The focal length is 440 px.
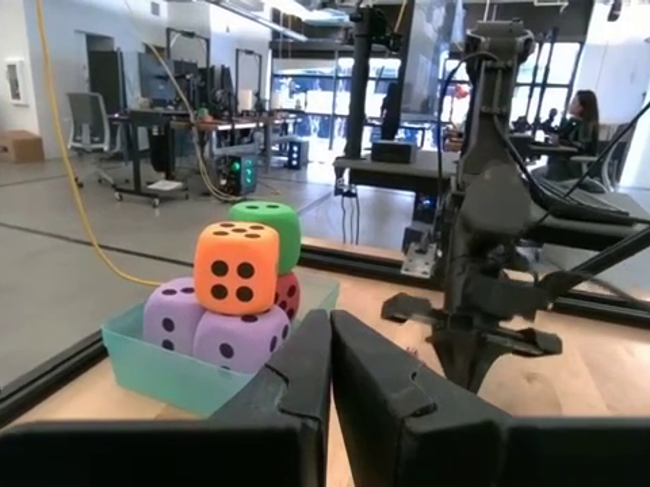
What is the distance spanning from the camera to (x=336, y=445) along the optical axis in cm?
40.2

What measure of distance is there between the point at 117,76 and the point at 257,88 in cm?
166.9

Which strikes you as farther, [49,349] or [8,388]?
[49,349]

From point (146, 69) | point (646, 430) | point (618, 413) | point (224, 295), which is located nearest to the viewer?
point (646, 430)

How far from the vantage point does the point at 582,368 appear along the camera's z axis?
0.573 m

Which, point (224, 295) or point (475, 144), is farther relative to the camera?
point (475, 144)

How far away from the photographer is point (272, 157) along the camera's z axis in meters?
5.479

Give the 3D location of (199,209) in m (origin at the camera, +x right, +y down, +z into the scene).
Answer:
(-1.240, -0.341, 4.240)

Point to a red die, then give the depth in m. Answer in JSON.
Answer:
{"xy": [287, 292], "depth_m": 0.491}

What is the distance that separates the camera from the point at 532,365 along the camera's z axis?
569 mm

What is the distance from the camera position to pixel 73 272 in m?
2.629

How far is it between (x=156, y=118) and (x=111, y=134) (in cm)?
101.0

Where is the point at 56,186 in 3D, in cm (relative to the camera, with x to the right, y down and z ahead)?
(-302.8, -65.0, 467.8)

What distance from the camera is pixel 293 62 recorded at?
535.8 centimetres

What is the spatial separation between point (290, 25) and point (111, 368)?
5.608 metres

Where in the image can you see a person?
[584, 121]

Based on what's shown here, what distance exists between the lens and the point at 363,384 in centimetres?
7.8

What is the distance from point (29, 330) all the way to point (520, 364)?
2.170m

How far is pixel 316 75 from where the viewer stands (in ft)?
17.166
